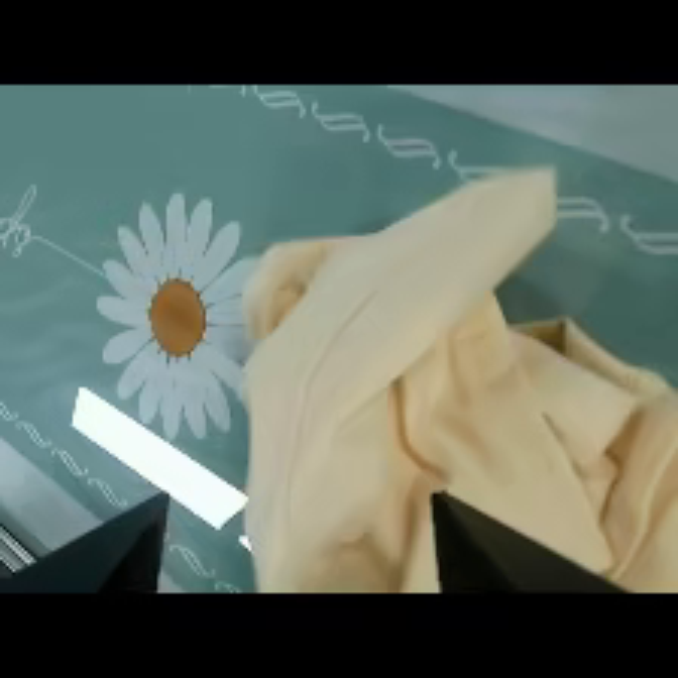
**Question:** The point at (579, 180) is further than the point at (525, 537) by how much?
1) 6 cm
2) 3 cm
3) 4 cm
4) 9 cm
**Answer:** 4

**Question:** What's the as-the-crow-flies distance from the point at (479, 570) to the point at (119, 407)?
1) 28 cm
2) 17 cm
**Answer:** 1

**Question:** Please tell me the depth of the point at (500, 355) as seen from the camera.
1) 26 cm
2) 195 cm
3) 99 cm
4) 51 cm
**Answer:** 1

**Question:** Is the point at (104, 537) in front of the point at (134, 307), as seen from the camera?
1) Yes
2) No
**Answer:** 1

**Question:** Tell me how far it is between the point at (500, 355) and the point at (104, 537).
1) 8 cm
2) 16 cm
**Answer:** 2

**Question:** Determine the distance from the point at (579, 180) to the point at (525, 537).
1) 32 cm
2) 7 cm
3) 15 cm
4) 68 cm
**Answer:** 3

